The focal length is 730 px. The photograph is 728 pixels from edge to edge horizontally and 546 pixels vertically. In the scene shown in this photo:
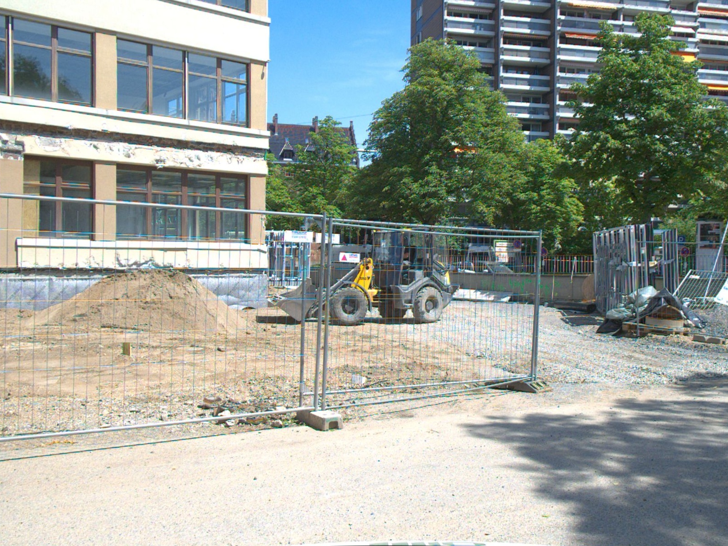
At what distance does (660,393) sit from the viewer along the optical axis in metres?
9.33

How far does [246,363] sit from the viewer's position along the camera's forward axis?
11.3 m

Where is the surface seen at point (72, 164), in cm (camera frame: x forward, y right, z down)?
(2474, -968, -344)

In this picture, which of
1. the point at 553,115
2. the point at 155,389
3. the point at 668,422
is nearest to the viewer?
the point at 668,422

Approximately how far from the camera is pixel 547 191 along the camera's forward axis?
53.5 meters

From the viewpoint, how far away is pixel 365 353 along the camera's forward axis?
13.1 m

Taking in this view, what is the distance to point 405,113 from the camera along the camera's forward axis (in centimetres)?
3958

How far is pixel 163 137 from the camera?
26303 mm

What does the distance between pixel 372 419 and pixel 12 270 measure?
1953cm

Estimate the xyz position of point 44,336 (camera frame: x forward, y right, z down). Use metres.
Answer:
(14.61, -6.25, 1.18)

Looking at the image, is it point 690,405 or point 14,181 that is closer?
point 690,405

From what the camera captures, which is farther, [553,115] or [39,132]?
[553,115]

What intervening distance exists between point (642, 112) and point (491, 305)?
32.8ft

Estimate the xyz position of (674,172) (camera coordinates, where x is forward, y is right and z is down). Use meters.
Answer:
(27.94, 11.97, -3.71)

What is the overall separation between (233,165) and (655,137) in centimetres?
1787

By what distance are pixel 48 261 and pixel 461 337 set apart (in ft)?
48.0

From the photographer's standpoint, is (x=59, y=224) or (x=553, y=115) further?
(x=553, y=115)

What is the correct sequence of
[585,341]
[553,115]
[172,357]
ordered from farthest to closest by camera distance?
[553,115]
[585,341]
[172,357]

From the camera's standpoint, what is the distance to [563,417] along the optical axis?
762 cm

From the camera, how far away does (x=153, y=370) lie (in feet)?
34.3

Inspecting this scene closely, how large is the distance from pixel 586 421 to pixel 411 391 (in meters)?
2.30

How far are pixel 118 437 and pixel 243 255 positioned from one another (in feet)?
72.1

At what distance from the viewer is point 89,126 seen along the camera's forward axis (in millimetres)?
24728
